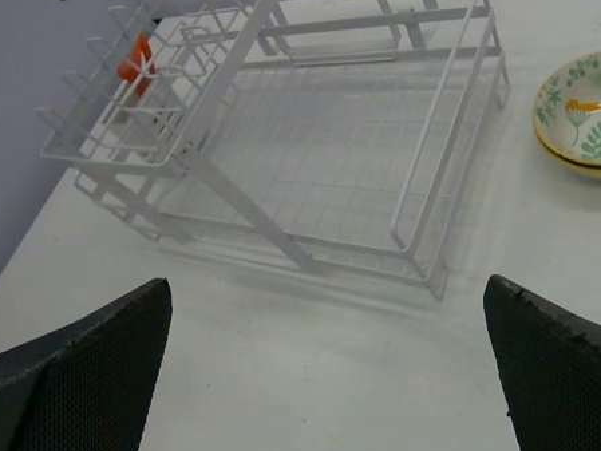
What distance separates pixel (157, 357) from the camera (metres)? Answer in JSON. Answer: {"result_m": 0.139}
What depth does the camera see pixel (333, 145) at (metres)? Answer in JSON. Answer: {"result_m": 0.626}
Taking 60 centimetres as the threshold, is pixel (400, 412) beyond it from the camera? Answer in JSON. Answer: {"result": false}
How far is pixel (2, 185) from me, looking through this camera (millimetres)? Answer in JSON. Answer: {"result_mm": 860}
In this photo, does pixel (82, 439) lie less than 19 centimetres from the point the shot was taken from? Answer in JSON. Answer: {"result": true}
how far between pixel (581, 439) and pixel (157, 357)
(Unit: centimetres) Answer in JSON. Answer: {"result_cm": 9.9}
